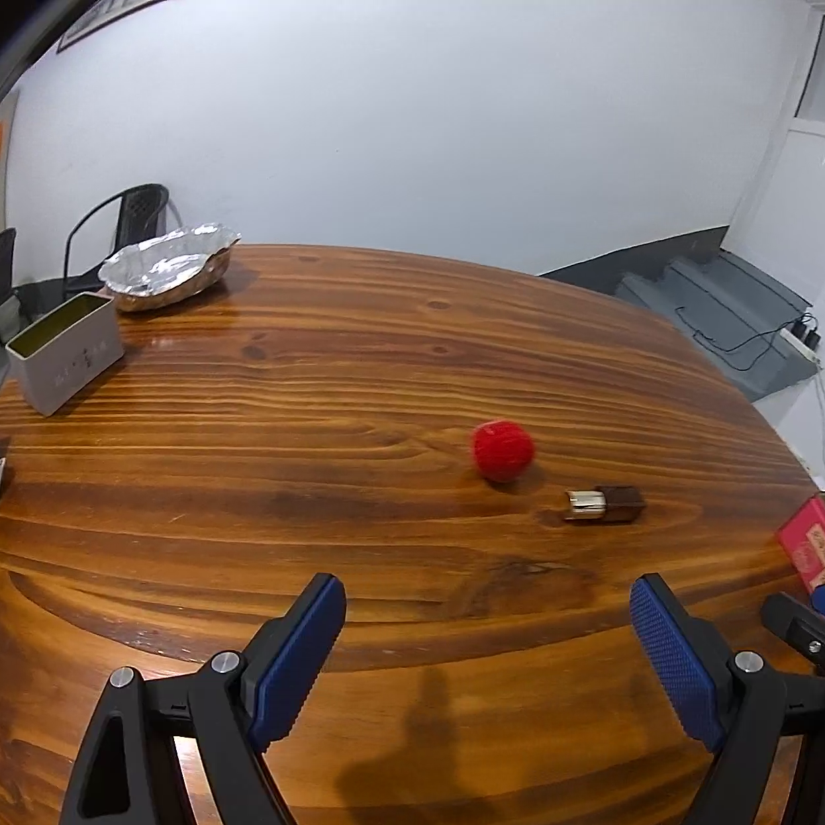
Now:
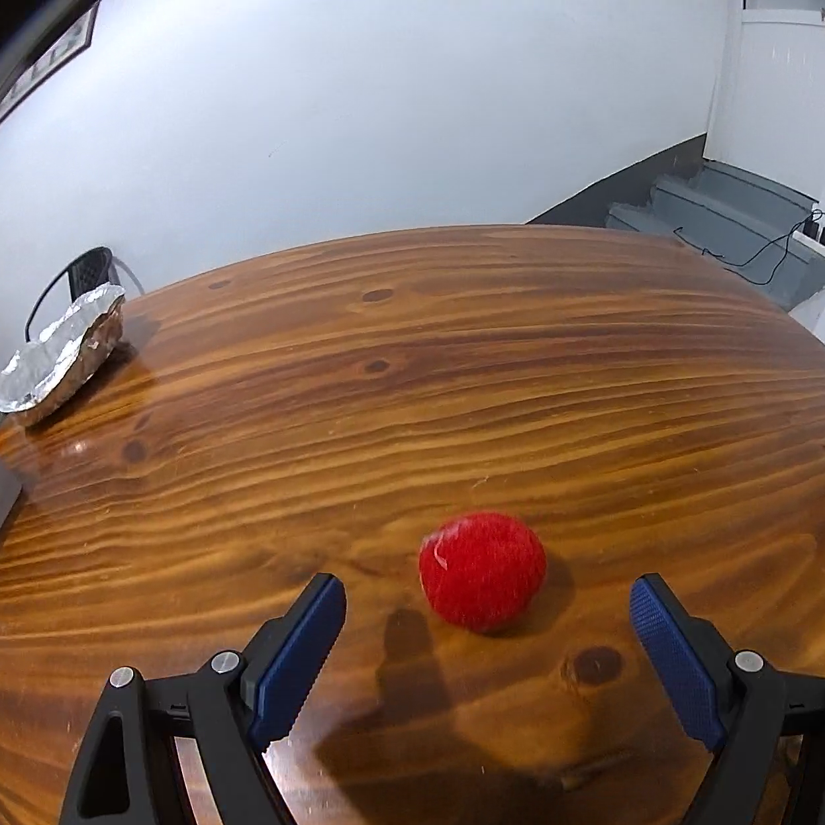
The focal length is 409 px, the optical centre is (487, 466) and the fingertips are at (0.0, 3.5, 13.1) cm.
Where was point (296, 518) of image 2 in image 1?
[388, 414]
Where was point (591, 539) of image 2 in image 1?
[556, 463]
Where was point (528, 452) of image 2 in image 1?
[529, 416]
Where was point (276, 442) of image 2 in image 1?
[373, 373]
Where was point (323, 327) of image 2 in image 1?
[398, 315]
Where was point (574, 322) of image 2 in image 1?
[571, 356]
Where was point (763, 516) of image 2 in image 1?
[663, 485]
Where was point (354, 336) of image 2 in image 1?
[422, 327]
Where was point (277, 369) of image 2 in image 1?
[367, 332]
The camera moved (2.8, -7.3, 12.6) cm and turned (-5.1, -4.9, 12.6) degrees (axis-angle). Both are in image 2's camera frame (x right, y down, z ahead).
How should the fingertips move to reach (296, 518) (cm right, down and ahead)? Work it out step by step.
Match in image 1: (388, 414)
Lens distortion: significant, but it mostly cancels in the depth
Corrected for the turn = (388, 414) rotated by (5.1, 4.9, -12.6) degrees = (410, 397)
Disparity in y = 397 - 518 = -121 px
Pixels from centre = 397 - 466 = -69 px
Depth = (focal length × move down - pixels from centre × move ahead) / disparity = (409 × (-7.3) - (-69) × 12.6) / (-121) = (-2985.7 - (-869.4)) / (-121) = -2116.3 / (-121) = 17.5 cm
Right of the camera ≈ -8.9 cm
Down from the camera ≈ 2.4 cm
Offset = (right, down, depth) - fingertips = (-8.9, 2.4, 17.5) - (0.0, 3.5, 13.1) = (-8.9, -1.1, 4.4) cm
Between the fingers? no
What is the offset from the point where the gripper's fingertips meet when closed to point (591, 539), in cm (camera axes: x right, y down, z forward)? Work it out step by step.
Match in image 1: (556, 463)
Lens distortion: small
Corrected for the turn = (556, 463) rotated by (5.1, 4.9, -12.6) degrees = (586, 407)
Disparity in y = 407 - 539 = -132 px
Pixels from centre = 407 - 466 = -59 px
Depth = (focal length × move down - pixels from centre × move ahead) / disparity = (409 × (-7.3) - (-59) × 12.6) / (-132) = (-2985.7 - (-743.4)) / (-132) = -2242.3 / (-132) = 17.0 cm
Right of the camera ≈ 4.5 cm
Down from the camera ≈ 3.1 cm
Offset = (right, down, depth) - fingertips = (4.5, 3.1, 17.0) - (0.0, 3.5, 13.1) = (4.5, -0.4, 3.9) cm
Between the fingers? no
